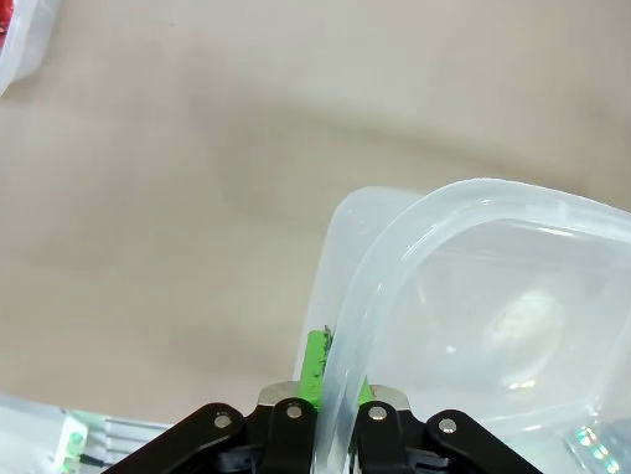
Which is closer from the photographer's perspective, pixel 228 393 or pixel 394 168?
pixel 394 168

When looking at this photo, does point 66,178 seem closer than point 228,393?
Yes

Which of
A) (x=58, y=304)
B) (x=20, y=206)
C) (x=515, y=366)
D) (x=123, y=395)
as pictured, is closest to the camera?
(x=515, y=366)

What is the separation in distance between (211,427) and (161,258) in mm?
252

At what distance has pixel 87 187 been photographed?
30.0 centimetres

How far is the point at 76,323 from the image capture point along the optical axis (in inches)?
13.04

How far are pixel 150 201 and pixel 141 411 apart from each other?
19.8 centimetres

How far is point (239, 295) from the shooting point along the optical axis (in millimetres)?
354

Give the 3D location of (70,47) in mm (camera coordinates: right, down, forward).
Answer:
(-171, -135, 264)

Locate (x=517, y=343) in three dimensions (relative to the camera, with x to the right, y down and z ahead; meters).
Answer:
(0.118, 0.061, 0.238)

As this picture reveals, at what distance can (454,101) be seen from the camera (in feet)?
1.107

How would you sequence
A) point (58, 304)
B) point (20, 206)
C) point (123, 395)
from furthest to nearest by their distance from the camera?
point (123, 395)
point (58, 304)
point (20, 206)

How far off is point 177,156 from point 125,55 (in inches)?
3.28

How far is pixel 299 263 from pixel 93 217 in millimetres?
164

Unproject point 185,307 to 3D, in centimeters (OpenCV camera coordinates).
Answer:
(-10.4, 5.6, 34.7)

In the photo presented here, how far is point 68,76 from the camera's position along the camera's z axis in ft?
0.889

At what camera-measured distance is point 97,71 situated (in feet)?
0.902

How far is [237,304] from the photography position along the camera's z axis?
1.167 ft

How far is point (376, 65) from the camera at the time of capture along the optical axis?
1.037ft

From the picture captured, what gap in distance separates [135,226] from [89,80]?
0.114 metres

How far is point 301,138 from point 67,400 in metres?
0.313

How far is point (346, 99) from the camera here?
0.321 m

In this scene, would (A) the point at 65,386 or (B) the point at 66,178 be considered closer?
(B) the point at 66,178
